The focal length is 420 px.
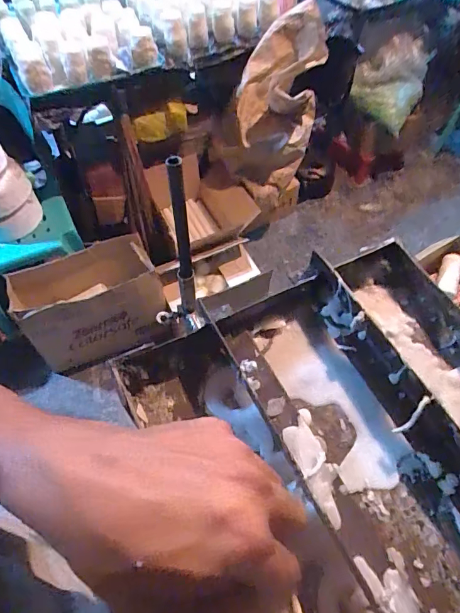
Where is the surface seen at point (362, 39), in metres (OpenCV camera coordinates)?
(0.412, -0.827, 1.303)

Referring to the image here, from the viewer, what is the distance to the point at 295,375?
1.048 feet

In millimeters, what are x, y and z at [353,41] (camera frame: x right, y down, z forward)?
(382, -819, 1299)

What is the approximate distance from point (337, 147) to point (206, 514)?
5.553 feet

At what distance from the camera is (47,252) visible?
1.410 metres

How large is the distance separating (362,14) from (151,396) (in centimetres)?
136.7

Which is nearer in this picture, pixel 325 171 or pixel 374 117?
pixel 374 117

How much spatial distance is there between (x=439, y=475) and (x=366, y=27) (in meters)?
1.400

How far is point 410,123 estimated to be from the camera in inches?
62.08

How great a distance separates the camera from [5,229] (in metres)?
1.428

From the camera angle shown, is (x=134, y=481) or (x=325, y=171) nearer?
(x=134, y=481)

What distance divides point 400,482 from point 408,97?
1.596m

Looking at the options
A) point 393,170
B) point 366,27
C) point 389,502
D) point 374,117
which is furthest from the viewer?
point 393,170

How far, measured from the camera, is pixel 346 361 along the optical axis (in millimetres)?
317

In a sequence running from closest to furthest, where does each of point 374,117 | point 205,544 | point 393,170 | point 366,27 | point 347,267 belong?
point 205,544 → point 347,267 → point 366,27 → point 374,117 → point 393,170

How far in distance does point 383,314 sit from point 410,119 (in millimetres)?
1529

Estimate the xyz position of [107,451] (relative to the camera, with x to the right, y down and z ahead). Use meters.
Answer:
(-0.060, 0.070, 0.204)

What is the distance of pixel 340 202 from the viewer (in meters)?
1.799

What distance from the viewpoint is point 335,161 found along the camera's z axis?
1694 millimetres

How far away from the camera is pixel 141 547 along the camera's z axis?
17.5cm

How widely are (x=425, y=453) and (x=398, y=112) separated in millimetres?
1572

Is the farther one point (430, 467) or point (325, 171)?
point (325, 171)

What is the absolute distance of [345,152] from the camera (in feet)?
5.457
